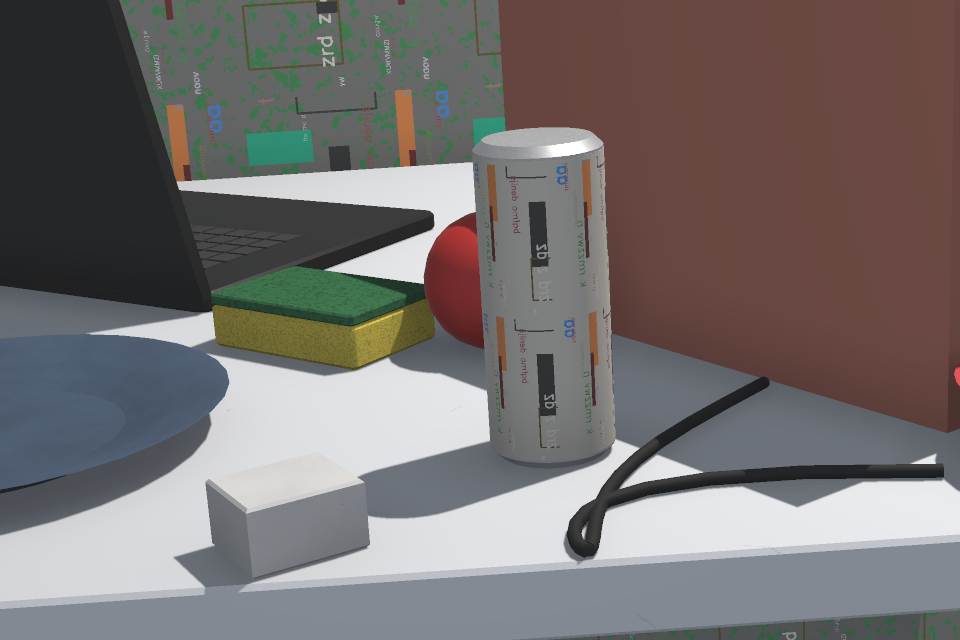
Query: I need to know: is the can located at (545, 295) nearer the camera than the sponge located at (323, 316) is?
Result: Yep
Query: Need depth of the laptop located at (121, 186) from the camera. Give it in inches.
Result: 36.4 inches
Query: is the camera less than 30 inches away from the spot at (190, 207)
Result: Nope
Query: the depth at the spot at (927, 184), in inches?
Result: 26.2 inches
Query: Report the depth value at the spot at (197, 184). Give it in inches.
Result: 52.7 inches
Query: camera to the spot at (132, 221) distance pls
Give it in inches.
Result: 36.8 inches
